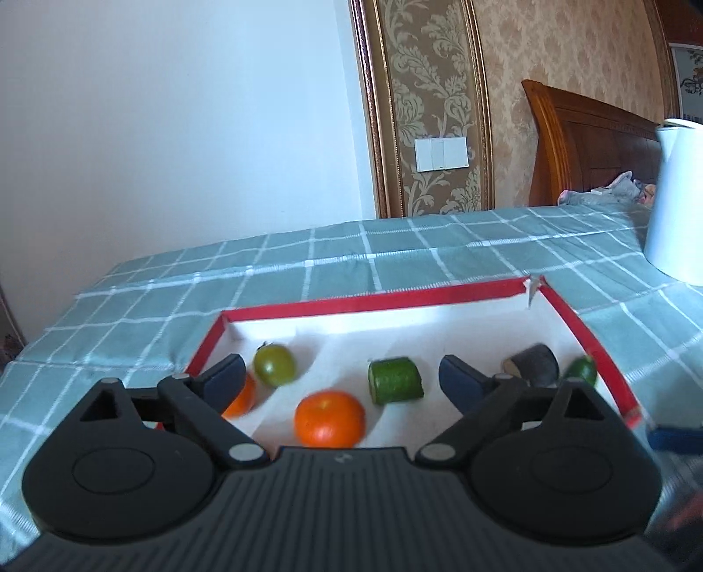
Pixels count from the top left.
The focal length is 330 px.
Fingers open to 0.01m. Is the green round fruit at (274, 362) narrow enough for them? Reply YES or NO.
NO
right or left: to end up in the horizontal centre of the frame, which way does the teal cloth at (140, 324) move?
right
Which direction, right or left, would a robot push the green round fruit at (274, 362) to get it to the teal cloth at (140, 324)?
left
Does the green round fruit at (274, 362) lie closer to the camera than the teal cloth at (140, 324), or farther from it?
closer
